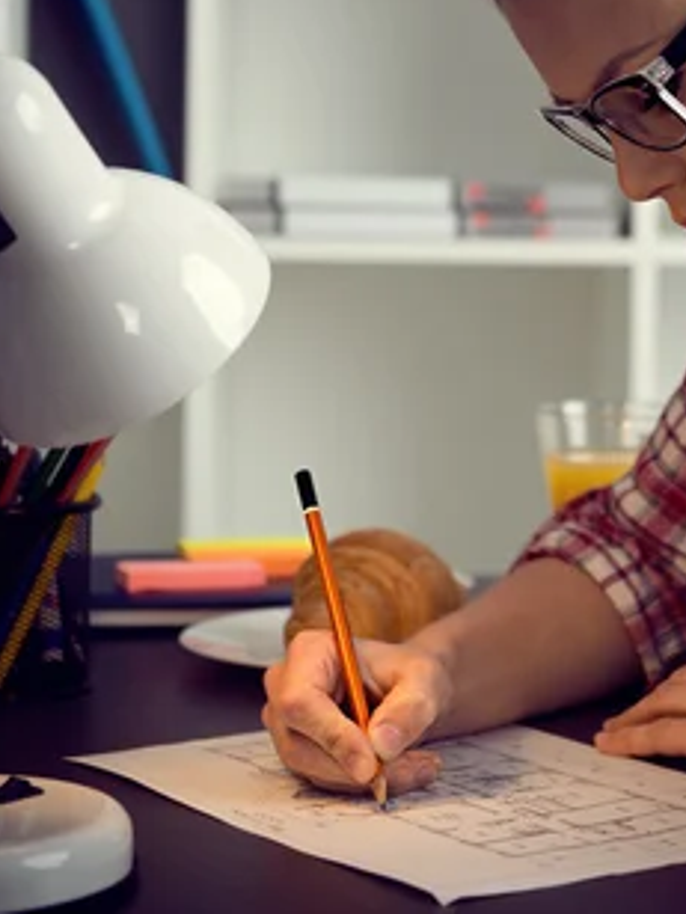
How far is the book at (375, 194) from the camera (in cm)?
238.5
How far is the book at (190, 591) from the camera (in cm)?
138.9
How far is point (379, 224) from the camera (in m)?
2.385
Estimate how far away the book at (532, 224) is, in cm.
240.0
